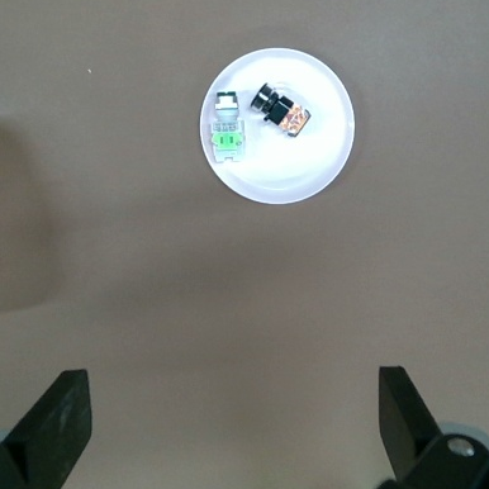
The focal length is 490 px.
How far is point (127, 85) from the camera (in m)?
0.605
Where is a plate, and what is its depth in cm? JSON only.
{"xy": [281, 170], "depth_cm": 60.6}
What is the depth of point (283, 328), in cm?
64.5
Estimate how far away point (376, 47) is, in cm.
57.4
